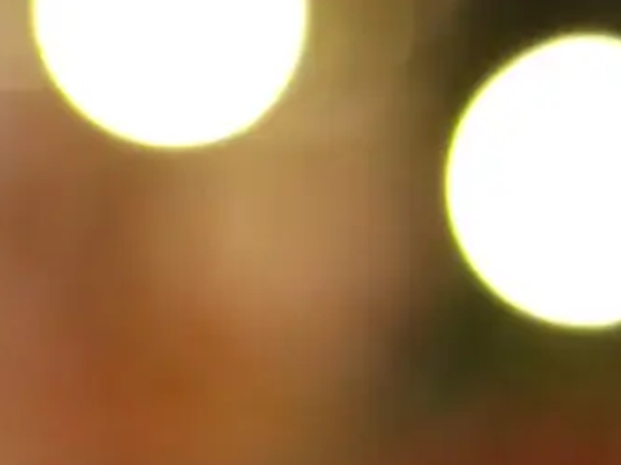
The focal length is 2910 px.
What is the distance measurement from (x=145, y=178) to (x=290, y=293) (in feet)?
0.15

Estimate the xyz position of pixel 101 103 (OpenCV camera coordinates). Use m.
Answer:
(-0.05, -0.03, 0.71)

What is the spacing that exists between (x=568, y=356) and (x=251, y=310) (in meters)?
0.08

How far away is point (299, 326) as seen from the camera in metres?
0.71

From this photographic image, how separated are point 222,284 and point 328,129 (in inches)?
1.8

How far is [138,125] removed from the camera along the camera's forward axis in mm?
707

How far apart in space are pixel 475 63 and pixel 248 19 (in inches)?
2.3

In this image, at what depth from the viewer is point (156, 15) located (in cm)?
70

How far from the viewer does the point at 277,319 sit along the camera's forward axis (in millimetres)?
714

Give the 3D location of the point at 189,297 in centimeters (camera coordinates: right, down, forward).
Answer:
(-3, 2, 71)

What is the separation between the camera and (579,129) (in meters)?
0.71

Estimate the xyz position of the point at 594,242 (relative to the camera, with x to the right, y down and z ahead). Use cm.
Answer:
(7, 0, 72)

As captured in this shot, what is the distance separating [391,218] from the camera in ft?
2.33

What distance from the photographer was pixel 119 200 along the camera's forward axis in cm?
71

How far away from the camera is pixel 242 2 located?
2.30 ft

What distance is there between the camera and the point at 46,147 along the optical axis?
0.71m
